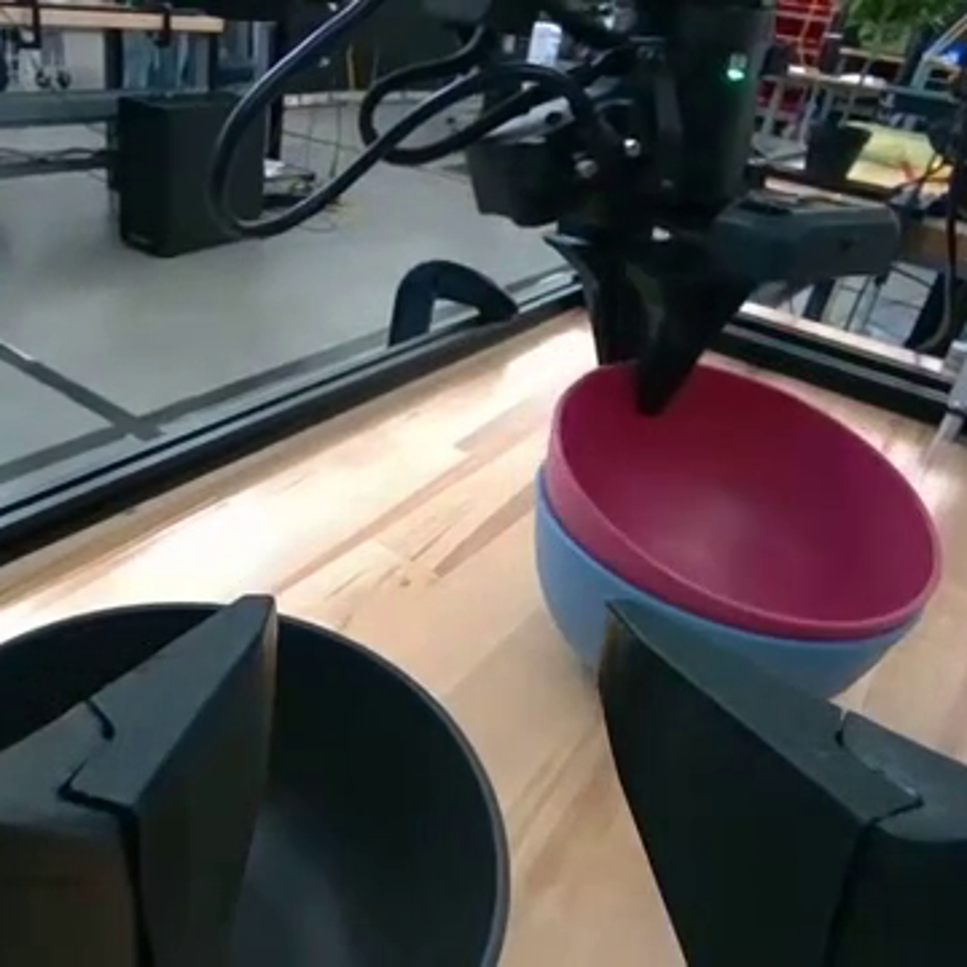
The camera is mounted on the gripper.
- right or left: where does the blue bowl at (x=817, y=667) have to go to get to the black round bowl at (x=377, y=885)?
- left
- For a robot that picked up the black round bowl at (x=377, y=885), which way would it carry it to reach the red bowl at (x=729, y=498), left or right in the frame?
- right
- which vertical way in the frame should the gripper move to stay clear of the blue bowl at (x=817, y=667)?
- up
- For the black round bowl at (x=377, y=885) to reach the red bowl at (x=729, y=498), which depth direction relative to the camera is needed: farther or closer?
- farther
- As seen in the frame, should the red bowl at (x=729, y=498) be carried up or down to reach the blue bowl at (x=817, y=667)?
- down
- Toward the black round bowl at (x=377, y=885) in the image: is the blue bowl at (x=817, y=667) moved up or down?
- down
